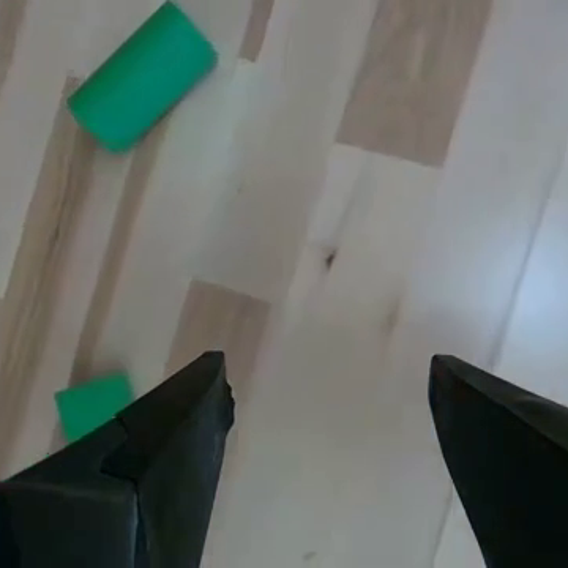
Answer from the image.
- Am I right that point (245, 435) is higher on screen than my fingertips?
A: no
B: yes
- A
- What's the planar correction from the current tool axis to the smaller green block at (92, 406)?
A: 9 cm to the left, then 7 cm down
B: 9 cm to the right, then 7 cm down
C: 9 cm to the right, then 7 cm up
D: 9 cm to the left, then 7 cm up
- A
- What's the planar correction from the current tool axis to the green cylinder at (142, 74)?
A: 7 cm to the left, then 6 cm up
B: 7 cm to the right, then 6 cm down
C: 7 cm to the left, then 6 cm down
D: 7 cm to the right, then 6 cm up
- A
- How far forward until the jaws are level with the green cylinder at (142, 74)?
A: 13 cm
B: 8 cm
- A
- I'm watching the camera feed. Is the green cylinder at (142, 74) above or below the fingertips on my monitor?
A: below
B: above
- B
